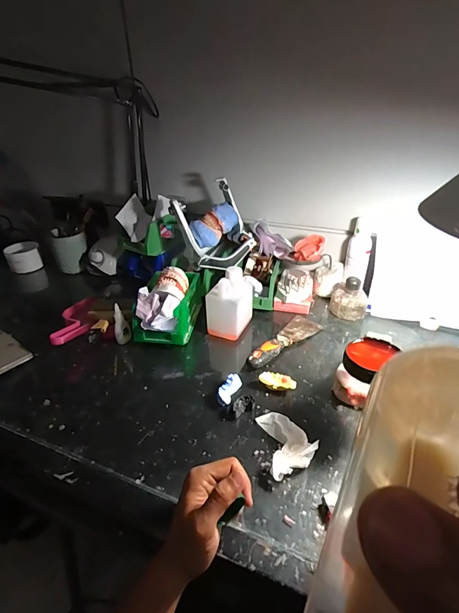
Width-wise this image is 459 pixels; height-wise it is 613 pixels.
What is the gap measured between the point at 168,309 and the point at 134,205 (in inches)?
13.53

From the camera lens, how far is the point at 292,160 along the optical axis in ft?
3.405

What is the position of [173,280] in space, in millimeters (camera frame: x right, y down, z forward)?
(-109, -50, 660)

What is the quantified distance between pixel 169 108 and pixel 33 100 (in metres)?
0.387

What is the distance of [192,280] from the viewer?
721 mm

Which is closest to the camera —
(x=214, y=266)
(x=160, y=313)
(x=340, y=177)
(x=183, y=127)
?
(x=160, y=313)

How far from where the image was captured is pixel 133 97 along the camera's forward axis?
0.776 meters

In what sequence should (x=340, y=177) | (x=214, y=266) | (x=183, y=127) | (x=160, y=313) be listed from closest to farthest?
(x=160, y=313) → (x=214, y=266) → (x=183, y=127) → (x=340, y=177)

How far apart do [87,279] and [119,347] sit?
13.65 inches

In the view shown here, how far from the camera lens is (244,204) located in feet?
3.516

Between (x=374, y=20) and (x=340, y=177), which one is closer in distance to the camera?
(x=374, y=20)

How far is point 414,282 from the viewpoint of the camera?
0.712 metres

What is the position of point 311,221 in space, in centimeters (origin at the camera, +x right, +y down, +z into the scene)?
(27.5, -28.3, 113.3)

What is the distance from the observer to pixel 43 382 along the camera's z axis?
0.595 meters

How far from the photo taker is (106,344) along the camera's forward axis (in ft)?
2.223

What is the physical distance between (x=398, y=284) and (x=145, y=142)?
678 mm

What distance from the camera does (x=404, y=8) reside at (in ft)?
2.757

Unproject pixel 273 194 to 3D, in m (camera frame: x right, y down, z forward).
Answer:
(0.137, -0.351, 1.066)

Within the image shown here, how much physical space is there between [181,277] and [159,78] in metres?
0.494

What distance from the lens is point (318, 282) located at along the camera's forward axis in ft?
2.632

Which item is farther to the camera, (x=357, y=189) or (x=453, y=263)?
(x=357, y=189)

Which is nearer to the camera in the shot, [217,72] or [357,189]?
[217,72]

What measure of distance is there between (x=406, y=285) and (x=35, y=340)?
0.801m
